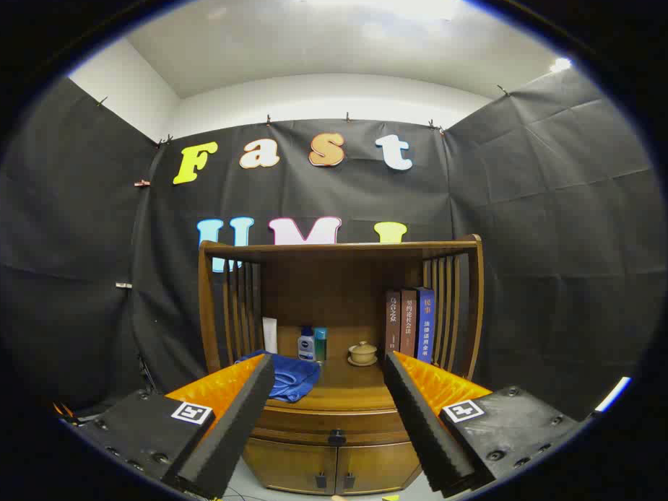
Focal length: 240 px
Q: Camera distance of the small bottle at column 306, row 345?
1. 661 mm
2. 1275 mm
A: 1.
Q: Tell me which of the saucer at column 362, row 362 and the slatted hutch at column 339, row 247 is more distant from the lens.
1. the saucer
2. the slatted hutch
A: 1.
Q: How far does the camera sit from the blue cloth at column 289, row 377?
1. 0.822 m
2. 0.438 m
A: 2.
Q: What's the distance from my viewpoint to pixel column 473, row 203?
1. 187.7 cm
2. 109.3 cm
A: 2.
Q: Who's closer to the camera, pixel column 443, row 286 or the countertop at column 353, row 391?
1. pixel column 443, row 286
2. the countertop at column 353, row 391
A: 2.
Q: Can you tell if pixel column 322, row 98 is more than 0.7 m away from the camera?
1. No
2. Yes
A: 2.
